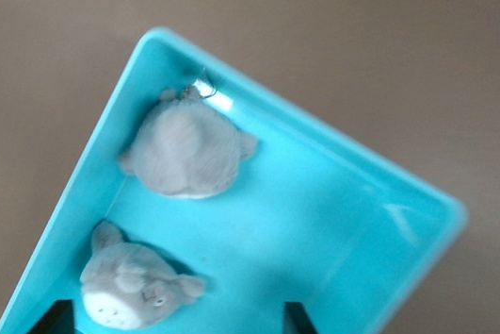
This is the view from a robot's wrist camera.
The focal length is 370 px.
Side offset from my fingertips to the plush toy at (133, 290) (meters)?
left: 0.047

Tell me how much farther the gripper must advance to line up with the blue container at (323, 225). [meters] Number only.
0.181

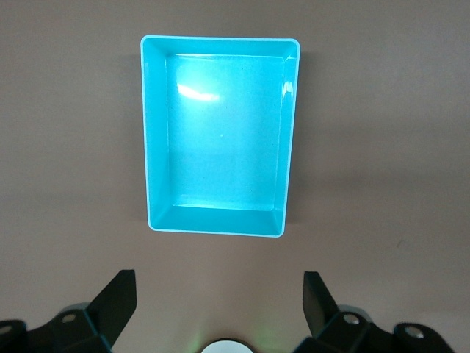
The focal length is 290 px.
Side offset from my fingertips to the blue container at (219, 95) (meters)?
left: 0.025

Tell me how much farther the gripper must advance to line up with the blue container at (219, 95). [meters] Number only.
0.394

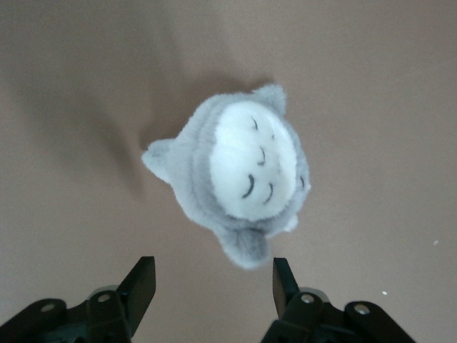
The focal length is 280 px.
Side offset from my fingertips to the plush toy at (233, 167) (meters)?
right: 0.012

